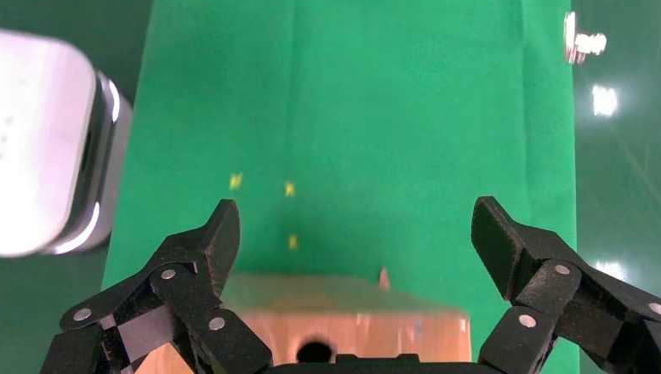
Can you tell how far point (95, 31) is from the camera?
18.6 inches
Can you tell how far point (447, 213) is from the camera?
18.0 inches
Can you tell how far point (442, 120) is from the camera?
18.5 inches
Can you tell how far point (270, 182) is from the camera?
17.3 inches
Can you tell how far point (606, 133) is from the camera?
19.8 inches
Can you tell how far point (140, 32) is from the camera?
18.7 inches
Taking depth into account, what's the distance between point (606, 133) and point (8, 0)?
31.6 inches
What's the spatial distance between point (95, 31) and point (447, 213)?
19.8 inches
